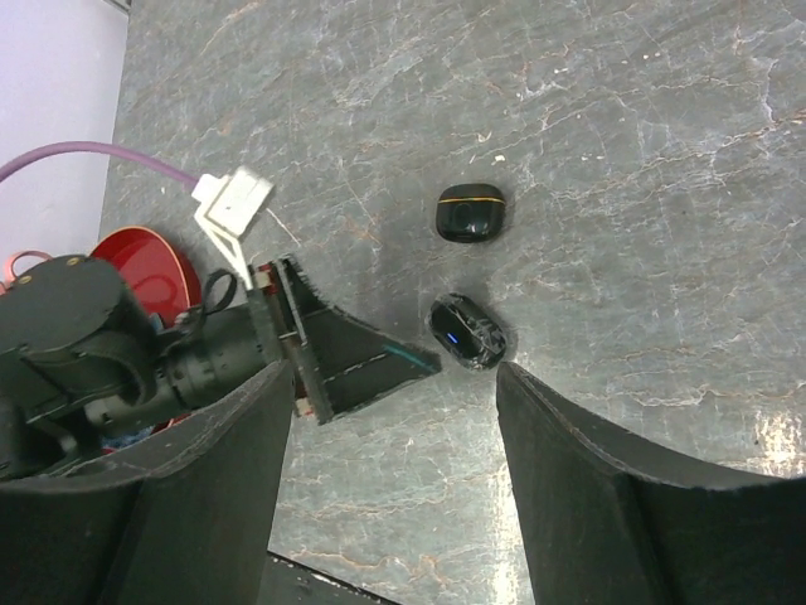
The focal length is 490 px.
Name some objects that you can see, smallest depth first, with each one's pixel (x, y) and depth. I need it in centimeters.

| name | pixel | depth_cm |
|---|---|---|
| black computer mouse | [467, 333] | 35.1 |
| black computer mouse | [466, 213] | 36.5 |

